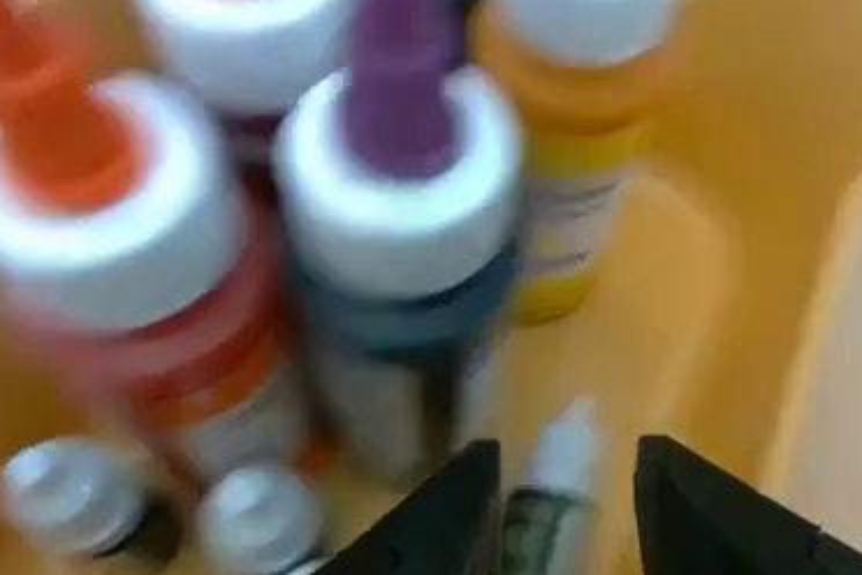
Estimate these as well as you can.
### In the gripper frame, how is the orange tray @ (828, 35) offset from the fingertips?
5.8 cm right, then 6.3 cm up, then 7.4 cm forward

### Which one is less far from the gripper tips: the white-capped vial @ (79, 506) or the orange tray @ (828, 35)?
white-capped vial

